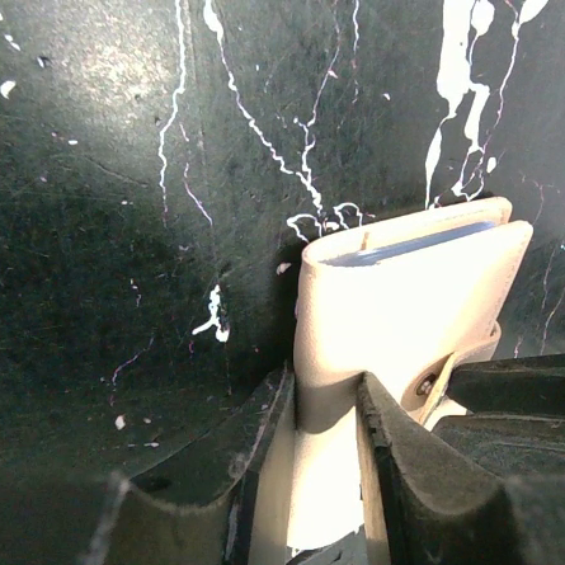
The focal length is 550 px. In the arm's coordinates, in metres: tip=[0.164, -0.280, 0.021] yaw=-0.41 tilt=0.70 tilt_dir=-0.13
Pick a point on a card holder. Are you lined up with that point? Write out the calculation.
Card holder: pixel (395, 311)
Going straight down, the gripper lands at: (322, 375)
Gap right in the image ≈ 0.016 m
Gap up in the image ≈ 0.020 m
Image right, in the arm's axes = (cos(yaw), sin(yaw)) = (cos(-0.41), sin(-0.41)) = (0.917, -0.399)
Image up, in the arm's axes = (-sin(yaw), cos(yaw)) = (0.399, 0.917)
Move = gap right × image right + gap up × image up = 0.016 × (0.917, -0.399) + 0.020 × (0.399, 0.917) = (0.023, 0.012) m
Target = tip + move = (0.164, -0.280) + (0.023, 0.012) = (0.187, -0.268) m
Distance to move = √(0.023² + 0.012²) = 0.026 m
Lined up (within 0.02 m)? 0.026 ≥ 0.02, so no
